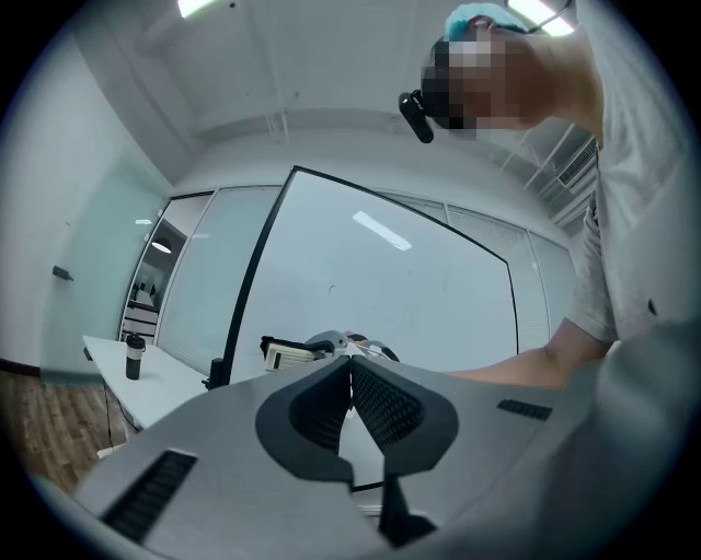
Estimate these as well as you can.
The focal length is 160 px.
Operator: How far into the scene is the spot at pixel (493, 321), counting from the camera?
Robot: 56.7 cm
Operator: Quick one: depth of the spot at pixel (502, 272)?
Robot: 71.3 cm
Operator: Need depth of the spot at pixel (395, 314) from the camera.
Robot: 41.8 cm
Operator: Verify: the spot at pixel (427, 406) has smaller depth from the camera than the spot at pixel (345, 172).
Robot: yes
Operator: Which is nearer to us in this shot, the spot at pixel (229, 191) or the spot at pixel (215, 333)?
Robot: the spot at pixel (215, 333)
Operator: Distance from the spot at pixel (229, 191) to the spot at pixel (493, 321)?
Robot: 220.2 cm
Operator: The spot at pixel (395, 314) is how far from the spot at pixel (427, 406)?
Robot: 38.1 cm
